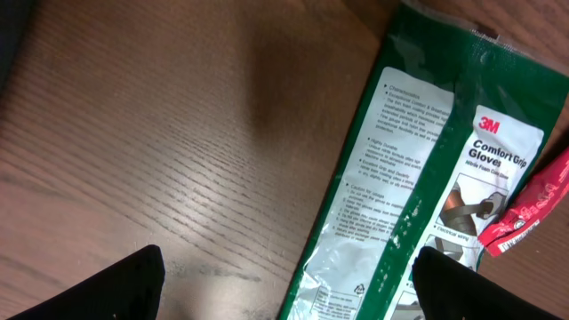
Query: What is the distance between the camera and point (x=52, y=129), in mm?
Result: 188
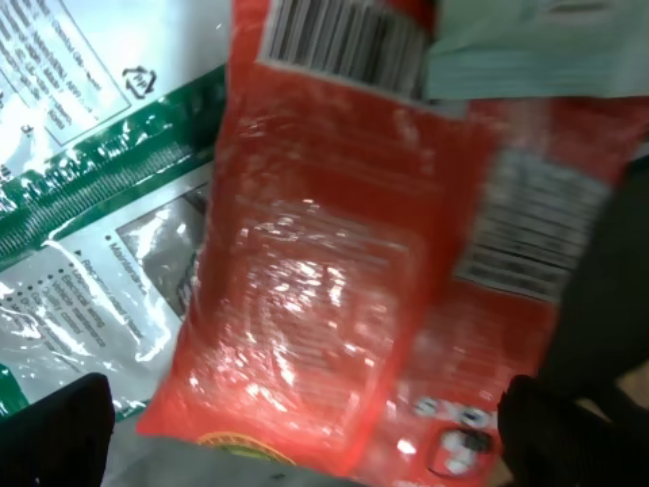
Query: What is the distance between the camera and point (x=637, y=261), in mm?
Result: 151
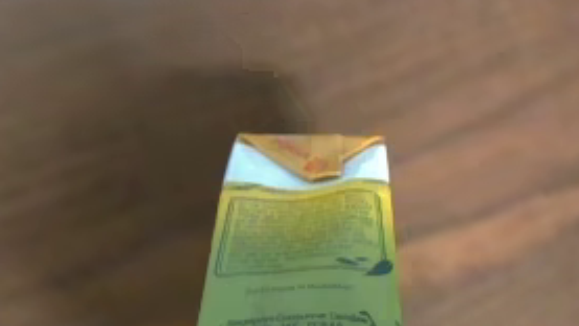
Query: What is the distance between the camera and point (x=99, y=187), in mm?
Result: 218
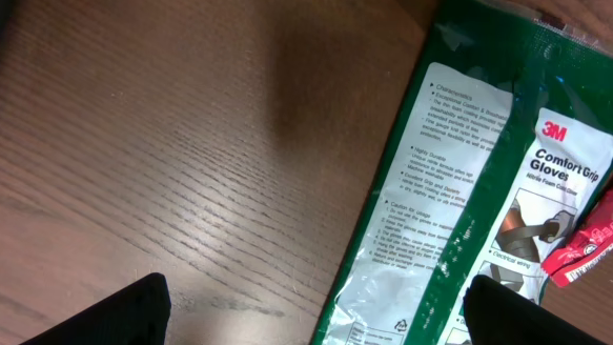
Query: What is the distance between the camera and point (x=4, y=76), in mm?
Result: 185
